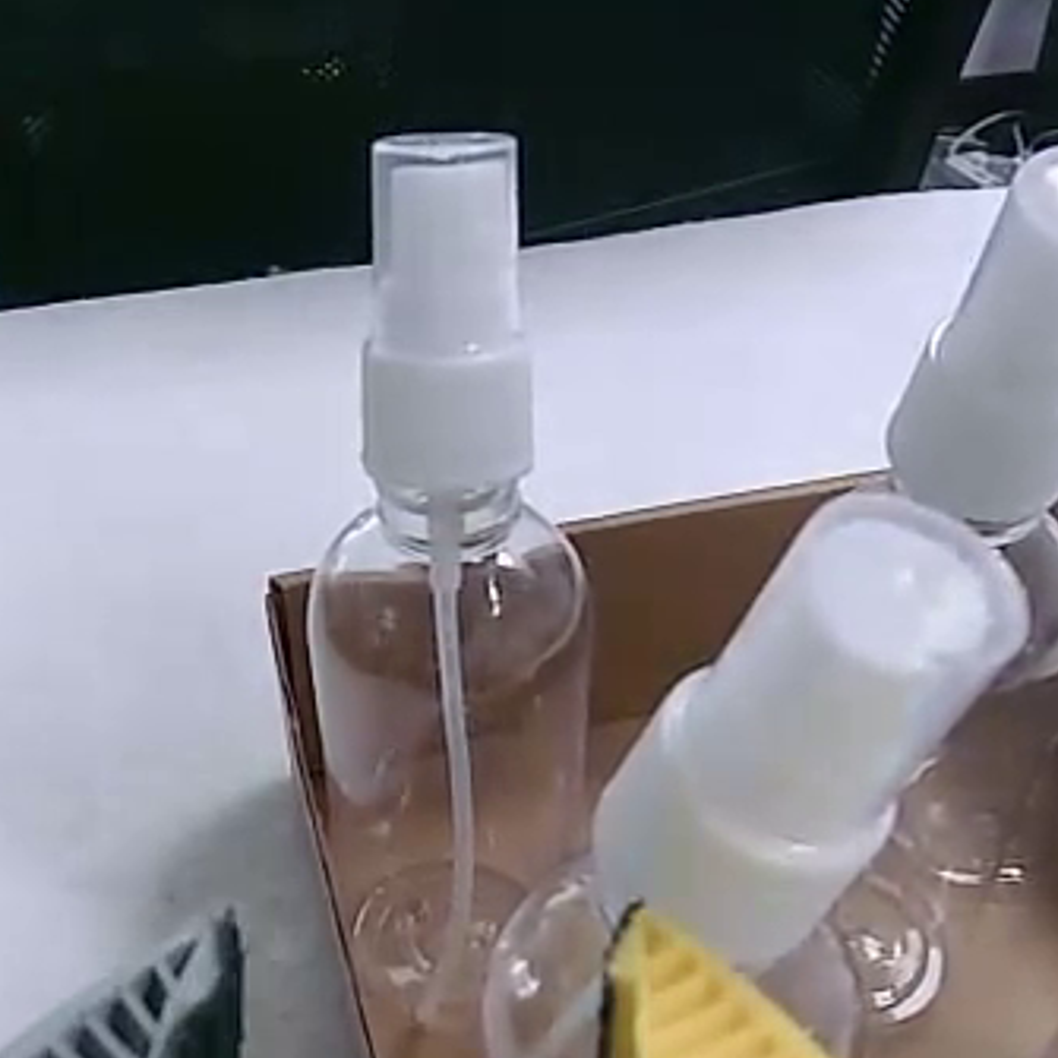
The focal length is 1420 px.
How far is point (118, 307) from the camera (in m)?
0.481
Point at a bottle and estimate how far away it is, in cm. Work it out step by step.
Location: (453, 595)
Endpoints: (314, 584), (585, 584)
Size in pixels = 585 - 314 = 271 px
Real size ≈ 4.1 cm
Depth = focal length · real size / size in pixels = 1420 · 4.1 / 271 = 21.5 cm
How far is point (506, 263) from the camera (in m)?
0.183
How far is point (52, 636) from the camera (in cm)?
35.6
